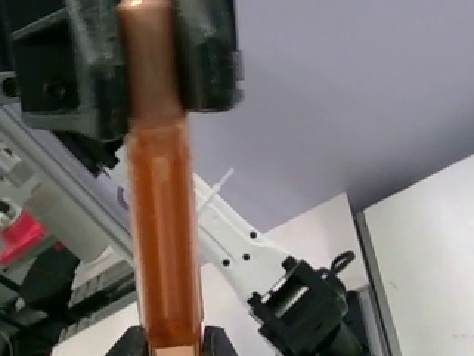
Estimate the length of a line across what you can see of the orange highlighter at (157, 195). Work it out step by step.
Actual size: about 1.2 cm
Opposite edges: (132, 197), (194, 193)
Size in the image = sqrt((194 - 132)^2 + (197 - 193)^2) = 62 px
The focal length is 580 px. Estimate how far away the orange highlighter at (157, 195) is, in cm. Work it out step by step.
Distance from the camera = focal length * actual size / size in the image = 580 * 1.2 / 62 = 11.2 cm
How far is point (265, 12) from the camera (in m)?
0.672
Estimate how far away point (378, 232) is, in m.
0.733
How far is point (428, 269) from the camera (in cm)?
64.0
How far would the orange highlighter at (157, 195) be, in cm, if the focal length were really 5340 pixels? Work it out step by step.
Distance from the camera = focal length * actual size / size in the image = 5340 * 1.2 / 62 = 103.4 cm
